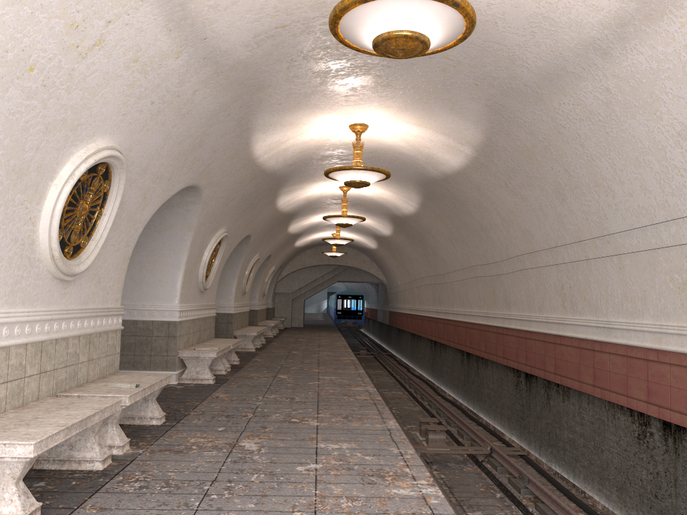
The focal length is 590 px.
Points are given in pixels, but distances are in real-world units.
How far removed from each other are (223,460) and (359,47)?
349 cm

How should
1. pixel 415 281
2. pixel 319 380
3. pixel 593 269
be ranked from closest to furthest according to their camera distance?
pixel 593 269, pixel 319 380, pixel 415 281

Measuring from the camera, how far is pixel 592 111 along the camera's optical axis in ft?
18.5

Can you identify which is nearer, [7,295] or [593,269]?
[7,295]

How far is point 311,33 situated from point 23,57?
2.90 m

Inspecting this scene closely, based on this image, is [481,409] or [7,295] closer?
[7,295]

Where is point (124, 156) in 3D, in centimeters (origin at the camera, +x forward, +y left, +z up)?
(528, 194, 90)

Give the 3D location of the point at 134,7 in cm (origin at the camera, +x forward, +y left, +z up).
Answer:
(399, 140, 168)

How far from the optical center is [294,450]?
5.35 metres

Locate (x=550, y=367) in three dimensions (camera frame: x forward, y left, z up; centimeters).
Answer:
(864, -301, -160)

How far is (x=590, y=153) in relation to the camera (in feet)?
20.2

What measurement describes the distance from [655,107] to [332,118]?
4603 mm

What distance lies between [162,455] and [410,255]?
14.3m

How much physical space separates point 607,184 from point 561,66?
1.49 meters

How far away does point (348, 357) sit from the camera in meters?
14.4

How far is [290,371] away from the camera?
1125 cm

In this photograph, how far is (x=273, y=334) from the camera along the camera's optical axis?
22533mm

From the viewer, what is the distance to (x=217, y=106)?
6.39m

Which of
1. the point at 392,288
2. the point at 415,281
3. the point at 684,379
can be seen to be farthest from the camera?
the point at 392,288

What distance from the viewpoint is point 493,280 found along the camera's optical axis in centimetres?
1133

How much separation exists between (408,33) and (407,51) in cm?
17

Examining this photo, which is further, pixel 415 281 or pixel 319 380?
pixel 415 281

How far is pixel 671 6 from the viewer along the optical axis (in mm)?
4021
